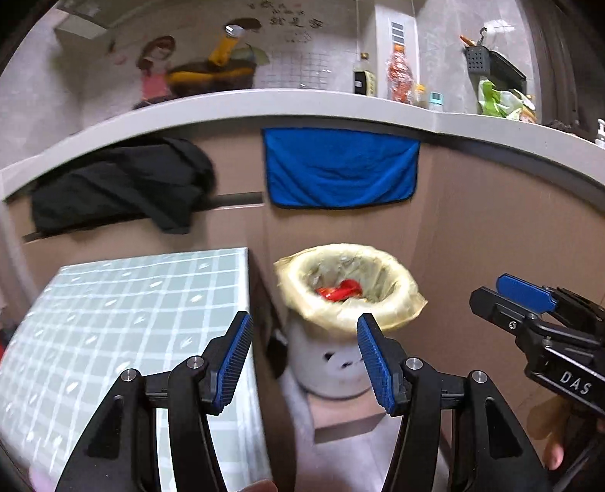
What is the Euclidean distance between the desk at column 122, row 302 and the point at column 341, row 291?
17.3 inches

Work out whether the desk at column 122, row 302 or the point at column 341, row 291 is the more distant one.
the point at column 341, row 291

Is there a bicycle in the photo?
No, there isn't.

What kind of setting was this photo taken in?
Indoors, in a room

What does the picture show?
Black gripper jaws with blue pads face a lined bin beside a table with a checked cover, with cloths hanging below a curved ledge.

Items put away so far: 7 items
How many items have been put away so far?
So far, 7 items have been put away.

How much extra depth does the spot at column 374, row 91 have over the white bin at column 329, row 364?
12.8 inches

